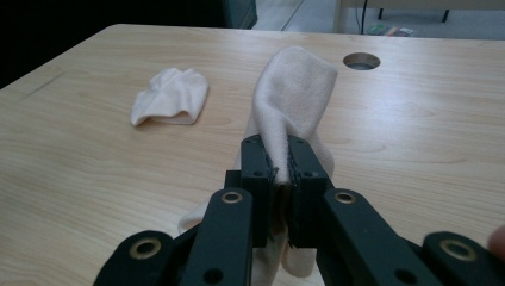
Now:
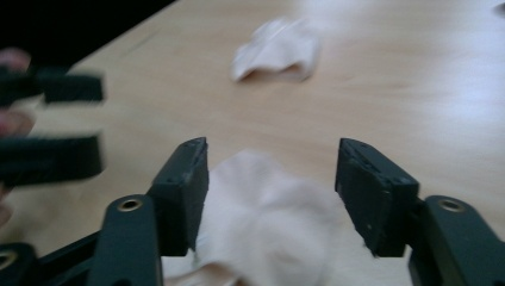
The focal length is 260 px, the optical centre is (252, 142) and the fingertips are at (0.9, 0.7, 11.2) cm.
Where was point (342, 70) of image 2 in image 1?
[224, 113]
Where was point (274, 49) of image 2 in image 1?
[165, 98]
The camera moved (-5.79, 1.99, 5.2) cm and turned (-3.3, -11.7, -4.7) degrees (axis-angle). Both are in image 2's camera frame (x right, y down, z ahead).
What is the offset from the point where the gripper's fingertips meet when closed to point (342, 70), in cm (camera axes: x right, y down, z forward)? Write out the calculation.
In image 1: (224, 113)
Lens distortion: small
Without the rotation = (224, 113) rotated by (3.3, 11.7, 4.7) degrees = (280, 98)
Parallax in x = 280 - 342 = -62 px
Pixels from centre = 280 - 252 = 28 px
Depth = (focal length · move right - pixels from centre · move ahead) / parallax = (260 · (-5.79) - 28 · 5.2) / (-62) = (-1505.4 - 145.6) / (-62) = -1651 / (-62) = 26.6 cm
Right of the camera = (x - centre x) · depth / focal length = (342 - 252) · 26.6 / 260 = 9.2 cm
Down from the camera = (y - centre y) · depth / focal length = (70 - 142) · 26.6 / 260 = -7.4 cm
Offset = (right, down, depth) - fingertips = (9.2, -7.4, 26.6) - (0.9, 0.7, 11.2) = (8.3, -8.1, 15.4) cm
Between the fingers? no
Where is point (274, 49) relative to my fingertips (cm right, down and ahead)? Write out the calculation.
In image 1: (165, 98)
Lens distortion: small
Without the rotation = (165, 98) rotated by (3.3, 11.7, 4.7) degrees = (225, 80)
Parallax in x = 225 - 274 = -49 px
Pixels from centre = 225 - 252 = -27 px
Depth = (focal length · move right - pixels from centre · move ahead) / parallax = (260 · (-5.79) - (-27) · 5.2) / (-49) = (-1505.4 - (-140.4)) / (-49) = -1365 / (-49) = 27.9 cm
Right of the camera = (x - centre x) · depth / focal length = (274 - 252) · 27.9 / 260 = 2.4 cm
Down from the camera = (y - centre y) · depth / focal length = (49 - 142) · 27.9 / 260 = -10.0 cm
Offset = (right, down, depth) - fingertips = (2.4, -10.0, 27.9) - (0.9, 0.7, 11.2) = (1.5, -10.7, 16.7) cm
Between the fingers? no
